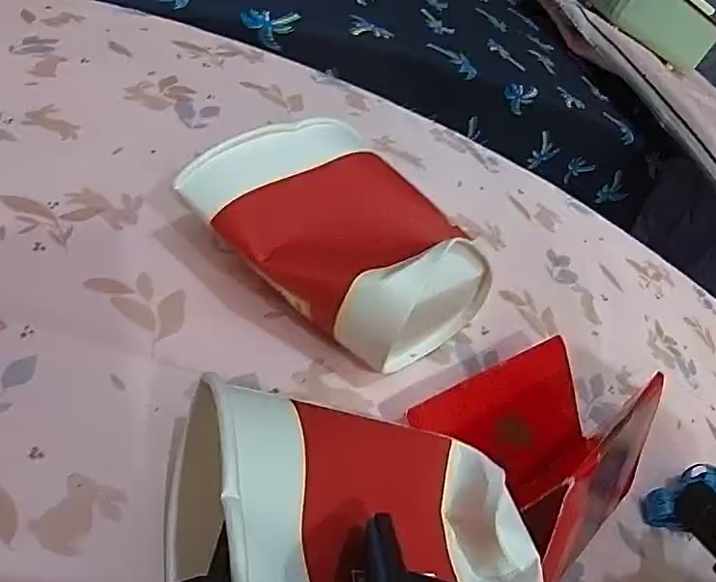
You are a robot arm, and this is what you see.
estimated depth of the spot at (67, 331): 16.3 cm
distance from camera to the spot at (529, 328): 25.1 cm
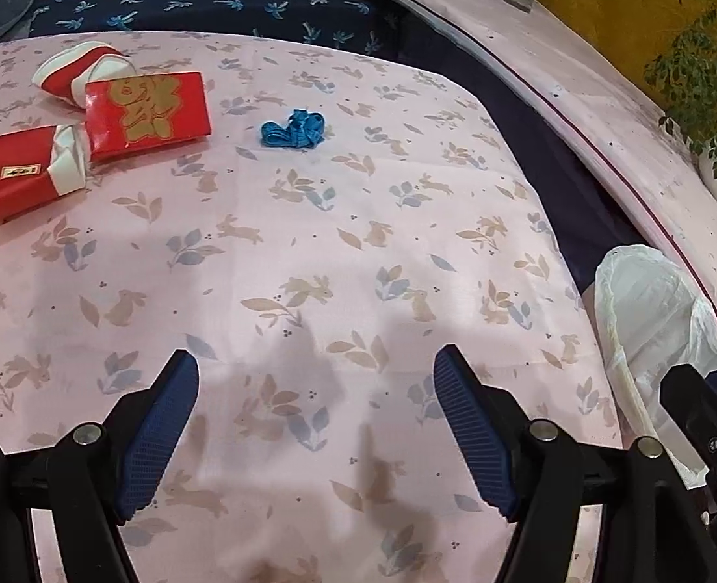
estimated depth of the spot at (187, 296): 20.6 cm
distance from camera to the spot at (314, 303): 22.7 cm
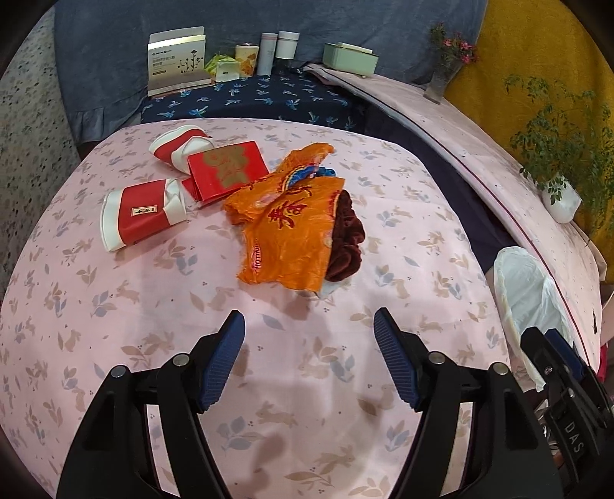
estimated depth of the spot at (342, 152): 36.3 cm
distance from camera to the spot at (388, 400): 15.8 cm
